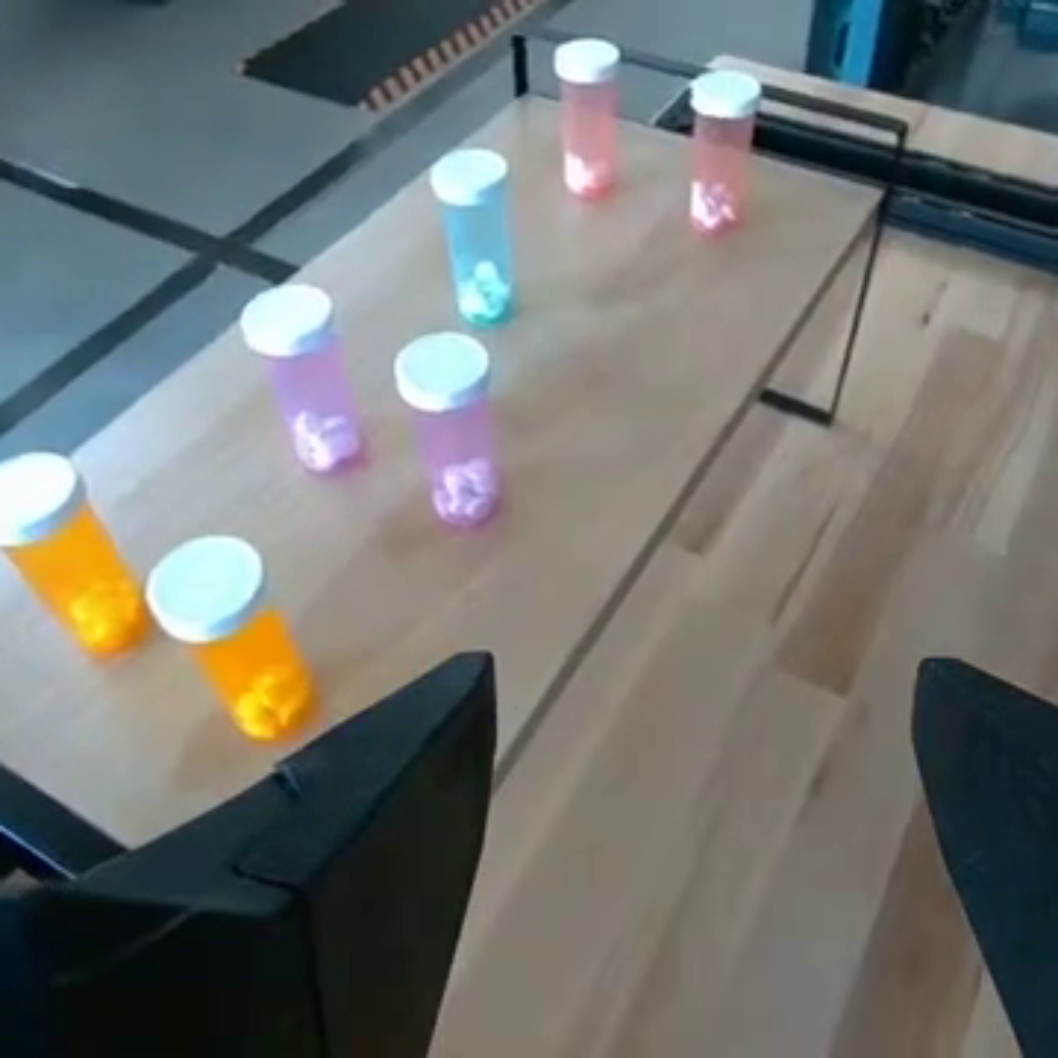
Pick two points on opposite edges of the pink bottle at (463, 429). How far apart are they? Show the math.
True size ≈ 2.2 cm
Endpoints: (417, 433), (491, 427)
Size in the image = √((491 - 417)² + (433 - 427)²) = 74 px
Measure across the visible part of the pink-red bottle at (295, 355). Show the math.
True size ≈ 6.2 cm
Endpoints: (281, 290), (322, 470)
Size in the image = √((322 - 281)² + (470 - 290)²) = 185 px
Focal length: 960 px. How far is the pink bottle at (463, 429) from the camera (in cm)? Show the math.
Distance from the camera = focal length × true size / size in the image = 960 × 2.2 / 74 = 28.5 cm
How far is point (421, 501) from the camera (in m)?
0.316
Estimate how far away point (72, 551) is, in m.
0.251
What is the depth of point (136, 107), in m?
2.500
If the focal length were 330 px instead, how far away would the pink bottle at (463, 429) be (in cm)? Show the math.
Distance from the camera = focal length × true size / size in the image = 330 × 2.2 / 74 = 9.8 cm
